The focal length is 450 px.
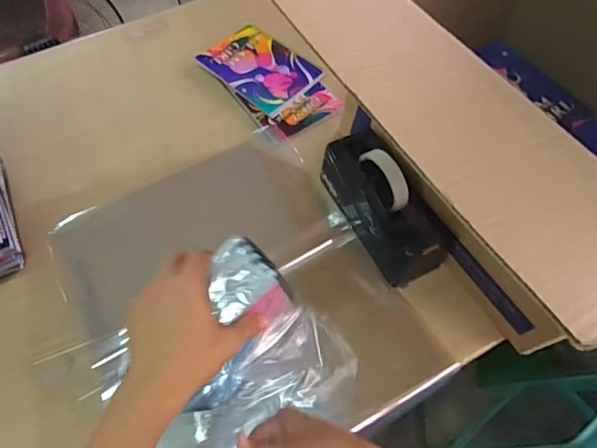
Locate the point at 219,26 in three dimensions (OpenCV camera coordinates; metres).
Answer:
(-0.169, -0.416, 0.894)

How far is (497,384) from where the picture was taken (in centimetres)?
154.3

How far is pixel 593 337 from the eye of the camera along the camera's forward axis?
0.934ft

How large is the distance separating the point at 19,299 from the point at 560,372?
1.467m

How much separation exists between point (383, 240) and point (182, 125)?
39.2 cm

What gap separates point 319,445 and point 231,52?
69.0 centimetres

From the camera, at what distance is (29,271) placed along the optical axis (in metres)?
0.616

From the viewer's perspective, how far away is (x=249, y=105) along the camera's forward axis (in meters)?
0.784

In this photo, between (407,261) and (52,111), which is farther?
(52,111)

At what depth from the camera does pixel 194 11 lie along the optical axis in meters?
0.876

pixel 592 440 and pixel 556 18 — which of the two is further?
pixel 592 440

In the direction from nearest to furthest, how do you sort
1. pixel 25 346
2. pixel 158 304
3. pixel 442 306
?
1. pixel 158 304
2. pixel 25 346
3. pixel 442 306

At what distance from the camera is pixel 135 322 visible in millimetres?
335

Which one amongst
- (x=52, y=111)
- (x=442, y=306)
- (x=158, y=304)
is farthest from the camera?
(x=52, y=111)

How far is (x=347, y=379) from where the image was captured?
59.5cm

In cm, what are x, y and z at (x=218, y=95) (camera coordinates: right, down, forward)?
(-14.9, -23.5, 78.6)

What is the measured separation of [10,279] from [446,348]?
60.1 centimetres

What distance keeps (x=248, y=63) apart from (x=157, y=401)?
0.678 meters

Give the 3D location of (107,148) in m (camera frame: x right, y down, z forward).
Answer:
(-0.321, -0.127, 0.705)

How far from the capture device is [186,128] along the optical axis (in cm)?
75.6

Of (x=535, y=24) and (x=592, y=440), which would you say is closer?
(x=535, y=24)

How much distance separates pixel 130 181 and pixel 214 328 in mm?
436

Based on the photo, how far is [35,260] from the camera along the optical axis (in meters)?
0.624
